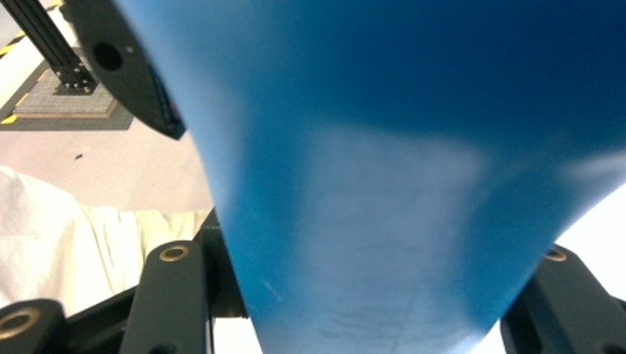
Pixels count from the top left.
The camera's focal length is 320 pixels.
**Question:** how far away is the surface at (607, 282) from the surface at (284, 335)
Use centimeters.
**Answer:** 29.5 cm

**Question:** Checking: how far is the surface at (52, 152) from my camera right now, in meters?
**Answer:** 1.197 m

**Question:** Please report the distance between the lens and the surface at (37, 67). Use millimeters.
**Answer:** 1509 mm

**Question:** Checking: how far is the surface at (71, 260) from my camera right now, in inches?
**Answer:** 12.6 in

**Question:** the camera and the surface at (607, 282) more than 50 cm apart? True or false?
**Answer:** false

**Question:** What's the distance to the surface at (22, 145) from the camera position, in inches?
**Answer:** 48.1 in

